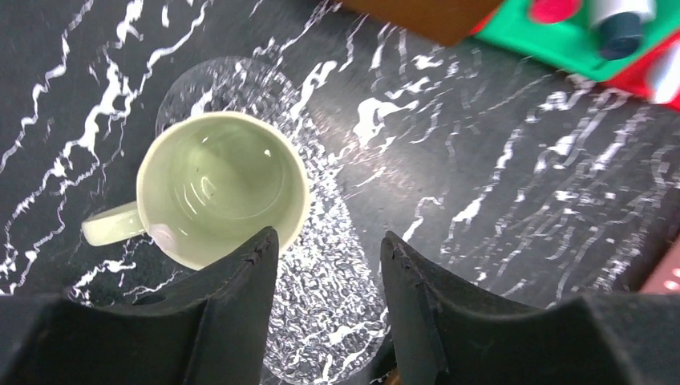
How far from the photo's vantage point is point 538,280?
0.346 m

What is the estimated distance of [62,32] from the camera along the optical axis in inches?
8.99

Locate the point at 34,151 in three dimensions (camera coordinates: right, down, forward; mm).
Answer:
(-210, -31, 240)

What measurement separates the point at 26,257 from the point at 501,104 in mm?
396

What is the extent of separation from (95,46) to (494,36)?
0.282m

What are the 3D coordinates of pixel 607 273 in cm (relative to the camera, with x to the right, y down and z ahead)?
(28.9, 8.2, 36.1)

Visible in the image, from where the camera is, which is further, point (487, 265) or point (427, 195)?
point (487, 265)

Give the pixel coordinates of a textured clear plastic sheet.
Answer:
(321,265)

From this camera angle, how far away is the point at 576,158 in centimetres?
32.4

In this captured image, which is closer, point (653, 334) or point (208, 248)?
point (653, 334)

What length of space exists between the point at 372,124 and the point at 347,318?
0.173 metres

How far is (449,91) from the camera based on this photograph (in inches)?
11.29

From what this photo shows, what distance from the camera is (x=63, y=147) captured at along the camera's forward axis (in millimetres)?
243

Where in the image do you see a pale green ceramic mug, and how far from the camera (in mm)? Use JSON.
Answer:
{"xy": [220, 188], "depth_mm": 242}

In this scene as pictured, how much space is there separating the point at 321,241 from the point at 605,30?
255 mm

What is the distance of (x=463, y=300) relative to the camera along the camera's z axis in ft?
0.244

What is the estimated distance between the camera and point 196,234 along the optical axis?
0.208m

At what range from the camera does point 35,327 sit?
0.108 ft

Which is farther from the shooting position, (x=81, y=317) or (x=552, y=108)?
(x=552, y=108)
